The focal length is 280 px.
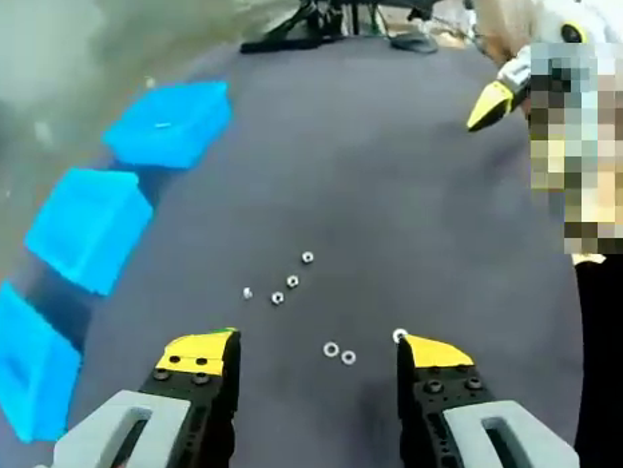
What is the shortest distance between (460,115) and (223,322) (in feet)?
1.17

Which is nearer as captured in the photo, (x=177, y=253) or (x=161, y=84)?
(x=177, y=253)

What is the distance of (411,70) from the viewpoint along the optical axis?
393mm

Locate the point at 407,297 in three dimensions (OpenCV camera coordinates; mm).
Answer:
(68, 46, 193)

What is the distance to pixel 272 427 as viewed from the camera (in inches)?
6.02

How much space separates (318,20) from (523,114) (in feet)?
1.52

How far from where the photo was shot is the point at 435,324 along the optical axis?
0.18 m

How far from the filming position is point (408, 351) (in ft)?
0.32

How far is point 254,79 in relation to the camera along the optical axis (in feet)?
1.40

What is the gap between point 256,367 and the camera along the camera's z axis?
0.18 m

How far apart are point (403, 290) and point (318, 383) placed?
0.290ft

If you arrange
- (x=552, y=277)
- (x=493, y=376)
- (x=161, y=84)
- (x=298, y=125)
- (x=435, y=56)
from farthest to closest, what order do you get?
1. (x=161, y=84)
2. (x=435, y=56)
3. (x=298, y=125)
4. (x=552, y=277)
5. (x=493, y=376)

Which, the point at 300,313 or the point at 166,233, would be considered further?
the point at 166,233

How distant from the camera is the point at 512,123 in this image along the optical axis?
29.3 cm

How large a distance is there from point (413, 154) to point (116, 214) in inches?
11.89

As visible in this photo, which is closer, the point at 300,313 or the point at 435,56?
the point at 300,313

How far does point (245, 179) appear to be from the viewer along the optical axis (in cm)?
28.3

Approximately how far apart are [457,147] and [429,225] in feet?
0.39

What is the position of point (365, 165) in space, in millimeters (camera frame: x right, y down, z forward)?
(54, -68, 272)

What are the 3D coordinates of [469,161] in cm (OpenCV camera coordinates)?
(16.8, -7.5, 26.0)

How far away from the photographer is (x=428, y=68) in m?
0.40

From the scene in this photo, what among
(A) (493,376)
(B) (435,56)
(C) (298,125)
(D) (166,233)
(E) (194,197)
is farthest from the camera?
(B) (435,56)

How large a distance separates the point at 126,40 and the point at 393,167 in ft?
1.84
